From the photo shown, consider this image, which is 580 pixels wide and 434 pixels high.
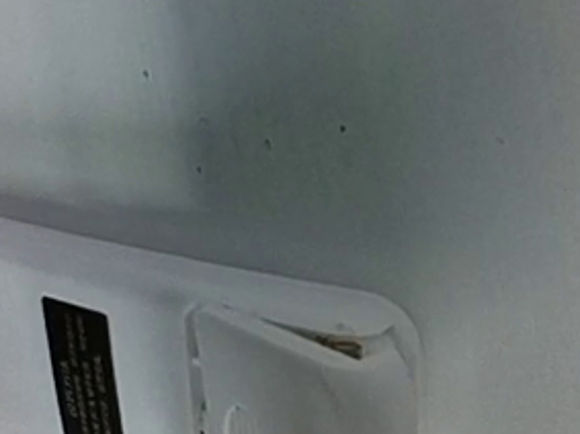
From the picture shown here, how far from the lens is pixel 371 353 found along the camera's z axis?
9.8 centimetres

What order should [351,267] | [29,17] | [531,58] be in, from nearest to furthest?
[531,58], [351,267], [29,17]

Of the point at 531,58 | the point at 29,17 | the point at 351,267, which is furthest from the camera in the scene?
the point at 29,17

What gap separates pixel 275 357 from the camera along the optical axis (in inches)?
3.96

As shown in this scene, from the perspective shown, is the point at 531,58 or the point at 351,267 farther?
the point at 351,267

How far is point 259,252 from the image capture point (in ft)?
0.402

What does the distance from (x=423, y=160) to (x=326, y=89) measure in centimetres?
1.9

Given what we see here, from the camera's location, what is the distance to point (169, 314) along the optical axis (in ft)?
0.359

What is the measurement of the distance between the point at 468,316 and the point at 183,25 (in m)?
0.069

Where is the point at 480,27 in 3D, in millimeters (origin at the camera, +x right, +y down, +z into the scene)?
(27, -27, 97)

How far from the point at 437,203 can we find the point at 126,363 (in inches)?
2.29

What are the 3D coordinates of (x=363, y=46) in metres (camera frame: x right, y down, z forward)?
(0.011, -0.026, 0.106)

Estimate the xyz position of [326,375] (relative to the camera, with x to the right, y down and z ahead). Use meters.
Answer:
(0.005, 0.022, 0.096)

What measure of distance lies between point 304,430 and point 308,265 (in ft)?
0.097

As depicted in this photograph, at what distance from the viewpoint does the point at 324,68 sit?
110 mm

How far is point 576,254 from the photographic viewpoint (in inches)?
3.80

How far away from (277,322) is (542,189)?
4.3cm

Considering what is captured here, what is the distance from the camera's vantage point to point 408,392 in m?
0.100

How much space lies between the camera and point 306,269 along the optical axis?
0.389 feet

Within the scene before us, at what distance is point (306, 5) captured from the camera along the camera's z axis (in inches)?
4.29

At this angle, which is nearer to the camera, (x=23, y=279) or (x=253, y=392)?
(x=253, y=392)

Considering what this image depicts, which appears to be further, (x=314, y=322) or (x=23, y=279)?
(x=23, y=279)

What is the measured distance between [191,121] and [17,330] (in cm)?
5.4
